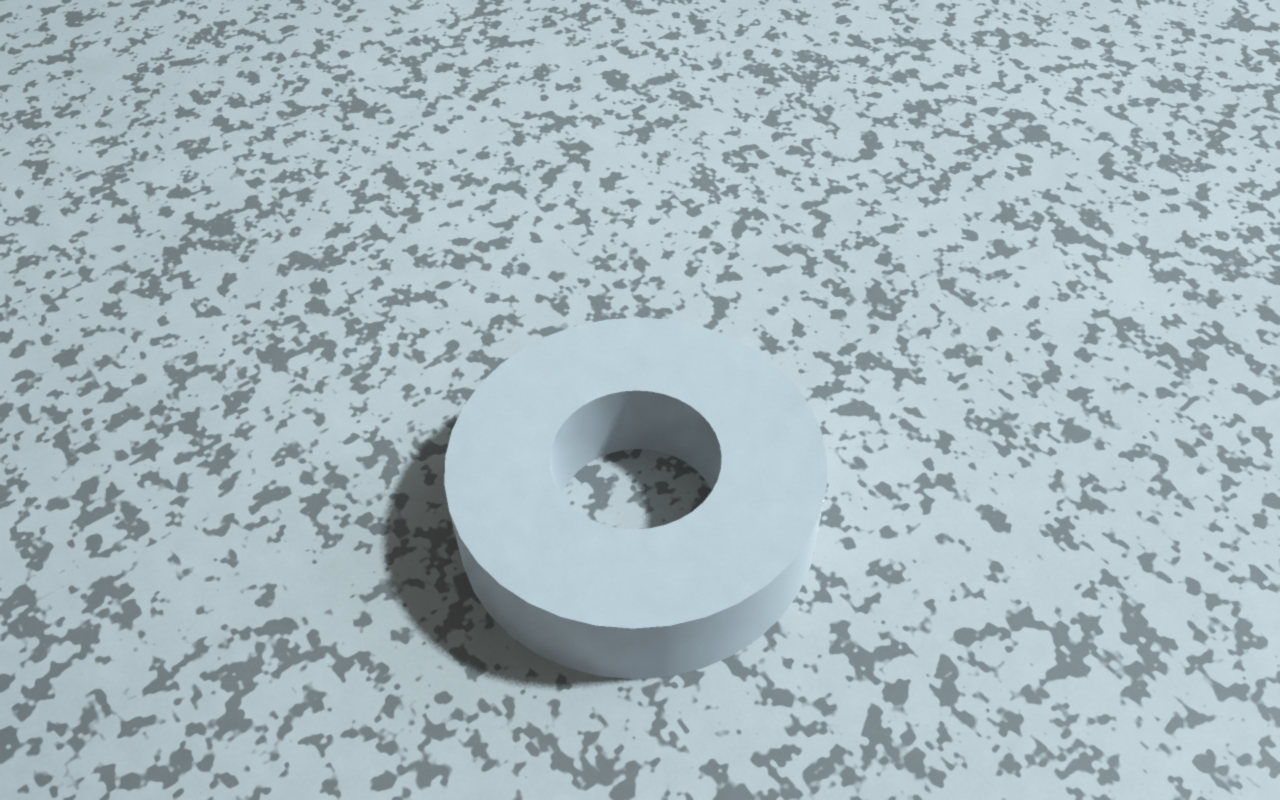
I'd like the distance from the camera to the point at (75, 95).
The camera is separated from the point at (75, 95) by 31.8 centimetres.
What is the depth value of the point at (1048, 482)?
The camera sees the point at (1048, 482) at a depth of 23.1 centimetres.
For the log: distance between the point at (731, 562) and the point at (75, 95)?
The actual distance between the point at (731, 562) and the point at (75, 95) is close to 23.8 centimetres.
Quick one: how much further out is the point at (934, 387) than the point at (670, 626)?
The camera's distance to the point at (934, 387) is greater than its distance to the point at (670, 626) by 5.6 centimetres.
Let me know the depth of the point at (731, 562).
Seen from the camera, the point at (731, 562) lies at a depth of 19.8 centimetres.
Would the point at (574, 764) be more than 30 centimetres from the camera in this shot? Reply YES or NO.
NO.
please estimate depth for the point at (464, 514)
From the lens, the point at (464, 514) is about 20.5 centimetres away.
